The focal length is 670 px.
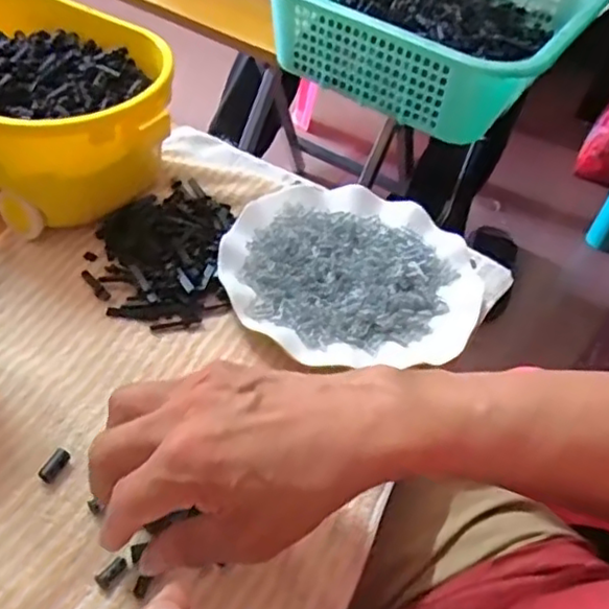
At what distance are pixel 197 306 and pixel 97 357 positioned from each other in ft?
0.248

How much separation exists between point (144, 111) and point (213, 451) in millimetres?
263

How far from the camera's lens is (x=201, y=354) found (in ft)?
1.438

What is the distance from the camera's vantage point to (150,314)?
1.493 ft

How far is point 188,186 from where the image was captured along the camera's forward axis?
0.547 m

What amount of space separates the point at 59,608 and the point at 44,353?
0.163 meters

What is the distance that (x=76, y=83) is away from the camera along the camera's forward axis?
1.606ft

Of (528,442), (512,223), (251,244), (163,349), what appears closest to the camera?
(528,442)

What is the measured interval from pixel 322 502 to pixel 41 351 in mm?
226

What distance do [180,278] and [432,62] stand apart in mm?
317

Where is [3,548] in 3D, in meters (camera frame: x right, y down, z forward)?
(-0.155, 0.126, 0.336)

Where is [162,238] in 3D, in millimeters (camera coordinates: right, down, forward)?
(-100, -46, 469)

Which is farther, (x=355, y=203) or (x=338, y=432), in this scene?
(x=355, y=203)

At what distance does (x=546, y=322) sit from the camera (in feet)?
4.336

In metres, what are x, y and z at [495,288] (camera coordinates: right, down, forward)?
(0.147, -0.012, 0.530)

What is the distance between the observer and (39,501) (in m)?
0.356

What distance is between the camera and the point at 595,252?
142.0cm

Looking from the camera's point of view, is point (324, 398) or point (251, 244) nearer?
point (324, 398)

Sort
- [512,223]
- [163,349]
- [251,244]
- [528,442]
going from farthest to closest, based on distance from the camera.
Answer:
[512,223], [251,244], [163,349], [528,442]

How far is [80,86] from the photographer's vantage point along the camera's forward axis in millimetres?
490

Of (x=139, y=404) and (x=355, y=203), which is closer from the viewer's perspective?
(x=139, y=404)

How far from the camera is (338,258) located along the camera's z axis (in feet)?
1.616

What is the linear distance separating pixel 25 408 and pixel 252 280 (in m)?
0.170
